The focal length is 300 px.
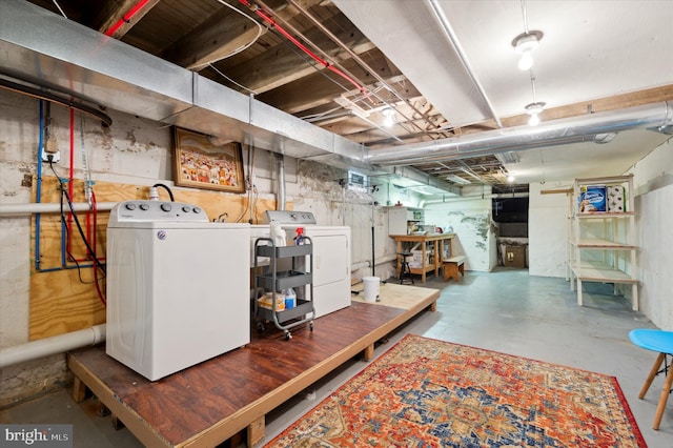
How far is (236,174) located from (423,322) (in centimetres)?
284

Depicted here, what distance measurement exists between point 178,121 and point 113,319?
1547mm

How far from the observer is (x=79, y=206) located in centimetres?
217

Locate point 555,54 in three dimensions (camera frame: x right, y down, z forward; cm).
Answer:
(142, -110, 195)

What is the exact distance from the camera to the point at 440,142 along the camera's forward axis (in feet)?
12.0

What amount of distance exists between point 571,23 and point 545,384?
2377 mm

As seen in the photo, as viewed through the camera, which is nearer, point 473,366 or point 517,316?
point 473,366

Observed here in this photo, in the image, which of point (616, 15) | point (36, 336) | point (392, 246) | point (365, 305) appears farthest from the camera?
point (392, 246)

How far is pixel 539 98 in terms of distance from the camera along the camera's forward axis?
262 centimetres

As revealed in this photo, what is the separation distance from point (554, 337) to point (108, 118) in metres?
4.65

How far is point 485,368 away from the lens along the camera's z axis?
2479 millimetres

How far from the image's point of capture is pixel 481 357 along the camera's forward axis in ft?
8.85

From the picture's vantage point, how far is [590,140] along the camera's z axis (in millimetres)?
3141

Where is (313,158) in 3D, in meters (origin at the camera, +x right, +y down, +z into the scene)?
(-0.28, -0.82, 3.74)

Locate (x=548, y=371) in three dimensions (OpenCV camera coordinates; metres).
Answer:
(1.71, 1.19, 2.43)

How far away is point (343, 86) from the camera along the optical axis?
2.64 m

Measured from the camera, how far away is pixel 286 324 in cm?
280

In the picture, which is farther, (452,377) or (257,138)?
(257,138)

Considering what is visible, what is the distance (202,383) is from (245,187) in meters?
2.14

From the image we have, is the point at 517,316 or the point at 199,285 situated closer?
the point at 199,285

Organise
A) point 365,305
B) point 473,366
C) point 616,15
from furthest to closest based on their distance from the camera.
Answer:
point 365,305
point 473,366
point 616,15

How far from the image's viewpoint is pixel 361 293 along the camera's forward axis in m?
4.12

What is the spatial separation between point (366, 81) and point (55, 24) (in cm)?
204
